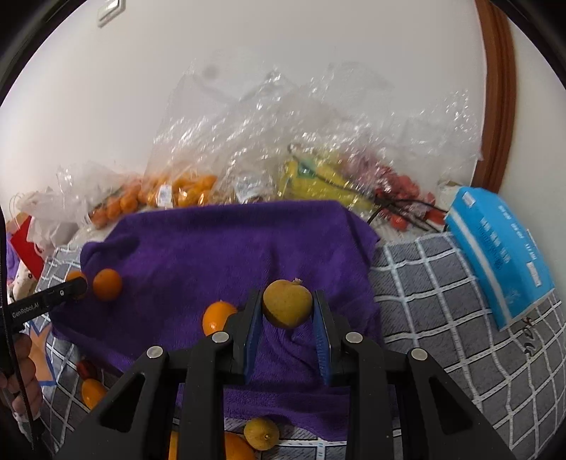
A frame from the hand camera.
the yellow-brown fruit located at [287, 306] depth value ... 4.1 inches
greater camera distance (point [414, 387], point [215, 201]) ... point [215, 201]
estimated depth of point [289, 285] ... 4.4 inches
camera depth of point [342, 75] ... 6.3 inches
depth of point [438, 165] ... 11.4 inches
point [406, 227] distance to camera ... 9.5 inches
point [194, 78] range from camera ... 8.4 inches
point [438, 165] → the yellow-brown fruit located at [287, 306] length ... 14.0 inches
